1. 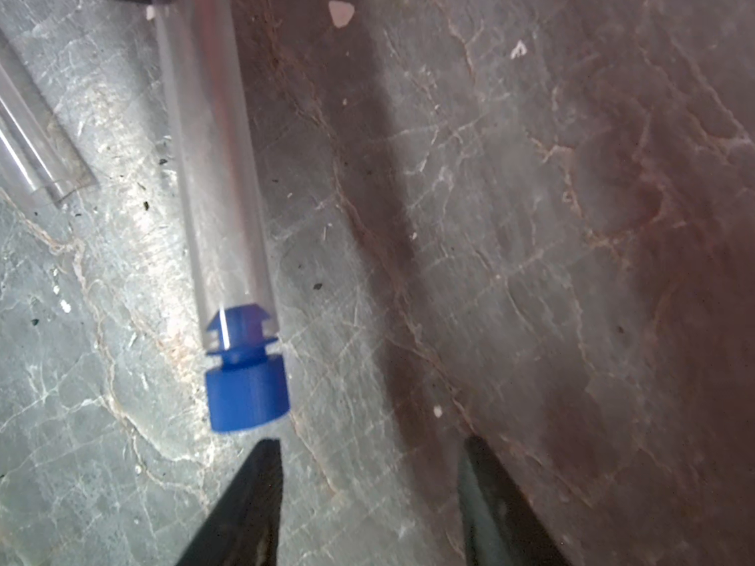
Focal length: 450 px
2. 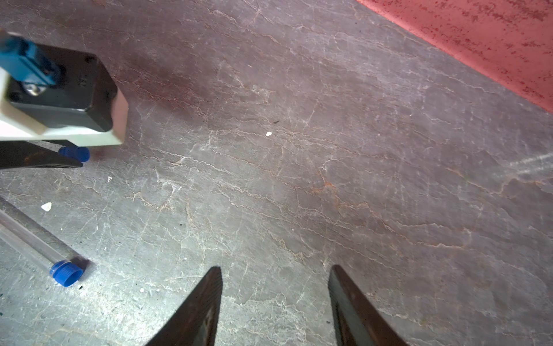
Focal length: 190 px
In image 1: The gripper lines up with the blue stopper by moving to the left.
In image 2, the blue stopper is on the left.
